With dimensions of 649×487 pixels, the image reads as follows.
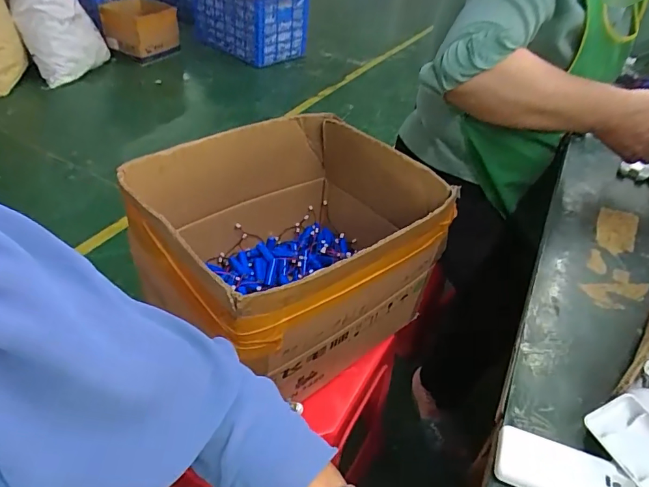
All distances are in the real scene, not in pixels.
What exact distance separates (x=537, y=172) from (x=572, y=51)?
0.21 meters

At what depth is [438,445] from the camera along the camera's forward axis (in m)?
1.07

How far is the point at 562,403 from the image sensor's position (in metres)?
0.39

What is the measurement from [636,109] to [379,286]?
0.38m

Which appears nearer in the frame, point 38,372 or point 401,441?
point 38,372

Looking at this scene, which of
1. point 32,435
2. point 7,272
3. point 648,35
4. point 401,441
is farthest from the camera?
point 401,441

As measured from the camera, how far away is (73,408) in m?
0.19

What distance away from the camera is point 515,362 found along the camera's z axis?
0.41 metres

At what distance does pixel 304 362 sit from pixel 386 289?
0.14m

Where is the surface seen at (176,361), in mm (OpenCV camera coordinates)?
(-92, 73, 275)

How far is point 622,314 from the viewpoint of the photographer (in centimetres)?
46.6

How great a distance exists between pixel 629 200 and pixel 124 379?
695 millimetres

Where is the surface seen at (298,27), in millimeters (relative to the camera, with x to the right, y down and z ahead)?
(-143, -1193, 2443)

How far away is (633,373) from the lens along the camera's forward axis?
339 mm

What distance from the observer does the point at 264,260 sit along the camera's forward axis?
0.80 meters

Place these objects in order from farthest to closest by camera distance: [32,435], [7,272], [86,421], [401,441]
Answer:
[401,441] > [86,421] > [32,435] > [7,272]

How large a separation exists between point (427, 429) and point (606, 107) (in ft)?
2.73

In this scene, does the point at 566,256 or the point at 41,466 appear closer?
the point at 41,466

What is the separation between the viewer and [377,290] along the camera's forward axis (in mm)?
568

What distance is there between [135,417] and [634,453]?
0.34m

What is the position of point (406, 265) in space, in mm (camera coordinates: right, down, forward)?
(109, 29, 585)

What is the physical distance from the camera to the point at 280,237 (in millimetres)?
845

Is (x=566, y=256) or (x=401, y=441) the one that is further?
(x=401, y=441)
